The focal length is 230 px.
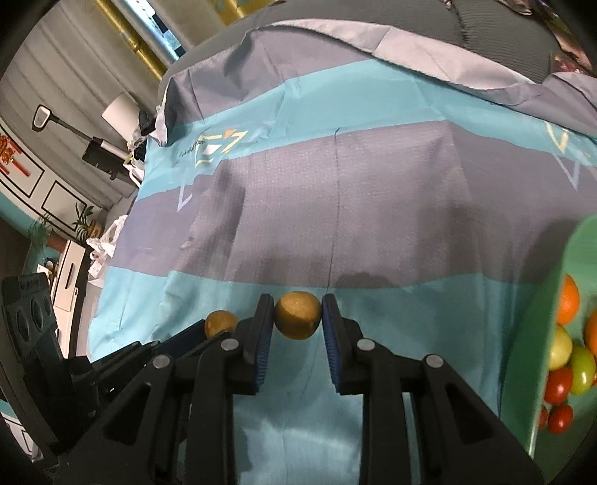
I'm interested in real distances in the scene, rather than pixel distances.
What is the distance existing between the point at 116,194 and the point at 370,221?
228.1cm

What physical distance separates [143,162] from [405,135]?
26.02 inches

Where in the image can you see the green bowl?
(541, 321)

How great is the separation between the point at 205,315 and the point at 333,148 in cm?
22.7

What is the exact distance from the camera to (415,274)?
0.519 ft

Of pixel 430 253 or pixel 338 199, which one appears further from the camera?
pixel 338 199

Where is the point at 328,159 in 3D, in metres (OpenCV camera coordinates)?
(0.031, -0.090, 0.233)

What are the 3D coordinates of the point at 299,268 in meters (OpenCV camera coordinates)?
(0.000, 0.023, 0.211)

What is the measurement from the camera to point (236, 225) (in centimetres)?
26.5

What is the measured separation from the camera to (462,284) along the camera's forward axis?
4.82 inches

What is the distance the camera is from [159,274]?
286 millimetres

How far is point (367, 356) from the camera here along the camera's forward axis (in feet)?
0.23

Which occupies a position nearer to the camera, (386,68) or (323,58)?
(386,68)

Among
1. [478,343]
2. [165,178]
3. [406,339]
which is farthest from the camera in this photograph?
[165,178]

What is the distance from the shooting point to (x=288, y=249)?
0.23 metres

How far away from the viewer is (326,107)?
12.22 inches

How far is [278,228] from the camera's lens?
0.791 feet

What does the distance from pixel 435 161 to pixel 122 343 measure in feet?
1.53
